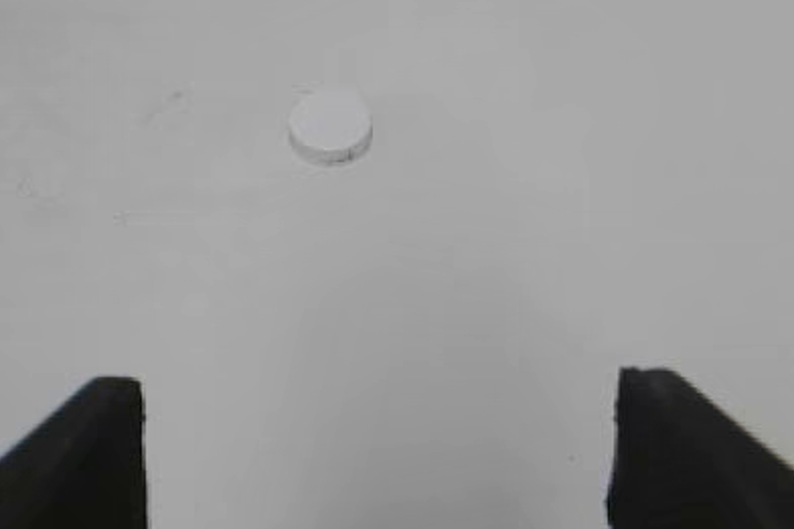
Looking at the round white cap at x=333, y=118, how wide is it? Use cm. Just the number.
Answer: 3.8
